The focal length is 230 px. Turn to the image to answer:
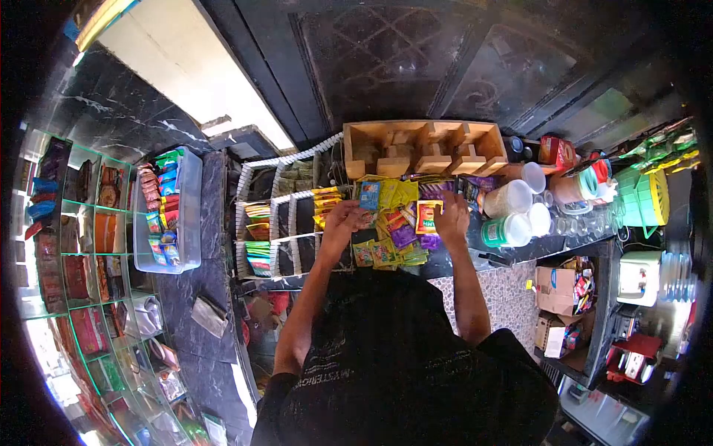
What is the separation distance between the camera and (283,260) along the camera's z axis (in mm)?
674

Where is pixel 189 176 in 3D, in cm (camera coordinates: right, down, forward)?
(-43.4, -11.6, 46.0)

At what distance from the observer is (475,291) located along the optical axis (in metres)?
0.429

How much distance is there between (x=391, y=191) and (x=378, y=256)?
18.8 centimetres

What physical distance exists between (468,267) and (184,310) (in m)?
0.769

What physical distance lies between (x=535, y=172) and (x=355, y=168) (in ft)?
1.799

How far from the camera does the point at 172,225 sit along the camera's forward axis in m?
0.461

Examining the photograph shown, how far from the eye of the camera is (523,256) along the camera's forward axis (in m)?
0.660

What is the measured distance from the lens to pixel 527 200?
516mm

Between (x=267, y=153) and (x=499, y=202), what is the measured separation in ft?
2.285

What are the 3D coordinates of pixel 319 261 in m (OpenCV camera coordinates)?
(-0.076, 0.078, 0.440)

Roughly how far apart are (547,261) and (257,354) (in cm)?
197.4

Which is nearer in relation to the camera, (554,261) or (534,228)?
(534,228)

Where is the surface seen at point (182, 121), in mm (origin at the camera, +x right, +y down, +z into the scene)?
(-417, -238, 382)

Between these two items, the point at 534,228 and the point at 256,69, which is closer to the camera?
the point at 256,69

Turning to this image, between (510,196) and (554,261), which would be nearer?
(510,196)

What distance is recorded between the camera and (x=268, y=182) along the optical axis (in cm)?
68.3

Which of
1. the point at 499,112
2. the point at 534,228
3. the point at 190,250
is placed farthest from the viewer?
the point at 499,112

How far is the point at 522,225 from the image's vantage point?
0.499 meters

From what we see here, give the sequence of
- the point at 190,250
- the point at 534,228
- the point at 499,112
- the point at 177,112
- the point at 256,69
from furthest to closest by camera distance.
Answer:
the point at 499,112
the point at 534,228
the point at 190,250
the point at 177,112
the point at 256,69

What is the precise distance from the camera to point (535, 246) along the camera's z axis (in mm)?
658

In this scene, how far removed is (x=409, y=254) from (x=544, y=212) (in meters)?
0.436

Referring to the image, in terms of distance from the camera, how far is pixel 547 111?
433mm
